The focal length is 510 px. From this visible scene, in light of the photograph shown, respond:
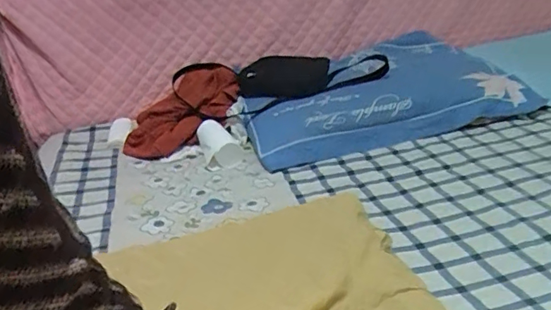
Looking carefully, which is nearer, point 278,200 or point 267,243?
point 267,243

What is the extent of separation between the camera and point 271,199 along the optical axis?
1017mm

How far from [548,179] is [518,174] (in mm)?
54

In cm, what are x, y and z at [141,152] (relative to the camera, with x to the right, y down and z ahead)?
(-32.9, -0.5, 125.3)

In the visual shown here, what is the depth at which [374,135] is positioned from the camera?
3.853 ft

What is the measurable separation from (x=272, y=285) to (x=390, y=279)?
156mm

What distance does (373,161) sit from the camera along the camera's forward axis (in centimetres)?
112.7

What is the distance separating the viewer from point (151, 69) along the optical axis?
1377 mm

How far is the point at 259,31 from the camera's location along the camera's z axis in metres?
1.453

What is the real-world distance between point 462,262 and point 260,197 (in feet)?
1.344

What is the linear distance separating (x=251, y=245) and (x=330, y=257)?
13.3 centimetres

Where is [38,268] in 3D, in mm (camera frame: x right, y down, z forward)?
(-110, 53, 238)

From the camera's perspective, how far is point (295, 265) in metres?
0.728

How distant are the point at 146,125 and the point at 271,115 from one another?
0.322 meters

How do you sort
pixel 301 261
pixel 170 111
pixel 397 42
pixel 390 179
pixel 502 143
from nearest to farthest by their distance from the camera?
pixel 301 261, pixel 390 179, pixel 502 143, pixel 170 111, pixel 397 42

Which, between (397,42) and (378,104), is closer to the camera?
(378,104)

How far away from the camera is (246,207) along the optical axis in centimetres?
99.4

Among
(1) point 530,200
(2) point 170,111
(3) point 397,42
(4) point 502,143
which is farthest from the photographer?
(3) point 397,42

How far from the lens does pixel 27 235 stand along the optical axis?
0.761ft

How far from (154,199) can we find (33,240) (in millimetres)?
818

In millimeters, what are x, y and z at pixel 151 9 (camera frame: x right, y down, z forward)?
(-332, -388, 1363)

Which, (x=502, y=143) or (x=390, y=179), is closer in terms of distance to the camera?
(x=390, y=179)

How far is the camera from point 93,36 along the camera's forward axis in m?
1.319
